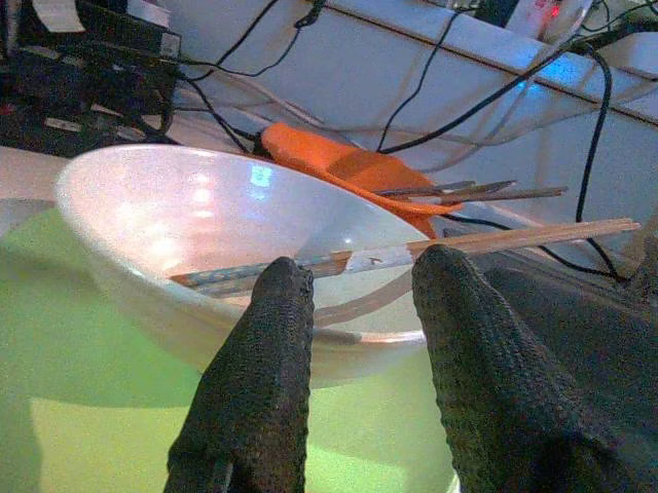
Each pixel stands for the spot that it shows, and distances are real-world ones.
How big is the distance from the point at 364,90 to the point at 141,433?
47.8cm

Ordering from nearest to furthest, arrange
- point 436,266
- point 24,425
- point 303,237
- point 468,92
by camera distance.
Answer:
point 436,266 → point 24,425 → point 303,237 → point 468,92

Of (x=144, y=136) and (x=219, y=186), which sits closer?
(x=219, y=186)

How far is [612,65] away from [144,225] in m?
0.529

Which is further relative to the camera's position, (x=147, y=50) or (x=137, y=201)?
(x=147, y=50)

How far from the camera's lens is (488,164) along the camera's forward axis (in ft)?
1.758

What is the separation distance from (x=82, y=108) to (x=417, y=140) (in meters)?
0.348

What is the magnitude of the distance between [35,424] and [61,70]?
0.922ft

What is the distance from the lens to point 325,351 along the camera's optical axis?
10.8cm

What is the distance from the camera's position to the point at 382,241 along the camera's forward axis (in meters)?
0.219

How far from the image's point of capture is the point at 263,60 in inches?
21.05

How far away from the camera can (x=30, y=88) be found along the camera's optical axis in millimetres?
304

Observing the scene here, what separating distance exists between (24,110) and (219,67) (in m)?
0.282

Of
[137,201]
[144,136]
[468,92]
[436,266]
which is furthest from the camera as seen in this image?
[468,92]

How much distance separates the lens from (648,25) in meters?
0.466

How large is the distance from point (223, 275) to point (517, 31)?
0.535 m

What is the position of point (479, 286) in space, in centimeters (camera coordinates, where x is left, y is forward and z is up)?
(-2.9, 8.1, -0.7)

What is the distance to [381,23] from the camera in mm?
489

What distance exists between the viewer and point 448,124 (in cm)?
47.6

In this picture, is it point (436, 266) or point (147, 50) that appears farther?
point (147, 50)

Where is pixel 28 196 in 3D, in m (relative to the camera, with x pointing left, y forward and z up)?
(0.199, 0.269, 0.035)

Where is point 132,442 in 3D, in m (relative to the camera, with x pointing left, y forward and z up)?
(0.067, 0.138, -0.064)

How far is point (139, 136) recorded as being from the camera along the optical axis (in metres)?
0.410
